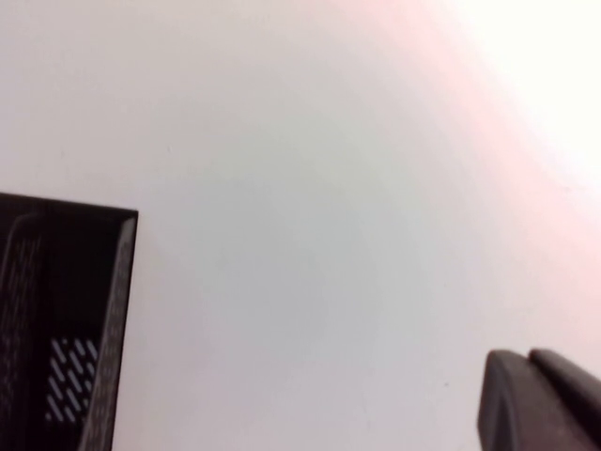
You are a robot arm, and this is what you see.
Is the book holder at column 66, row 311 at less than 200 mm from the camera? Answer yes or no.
no
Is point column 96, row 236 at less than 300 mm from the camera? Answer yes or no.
no
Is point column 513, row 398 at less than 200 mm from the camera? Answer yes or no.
yes
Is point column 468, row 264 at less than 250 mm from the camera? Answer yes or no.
no
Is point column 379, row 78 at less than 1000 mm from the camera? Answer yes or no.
yes
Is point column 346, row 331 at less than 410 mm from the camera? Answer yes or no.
no
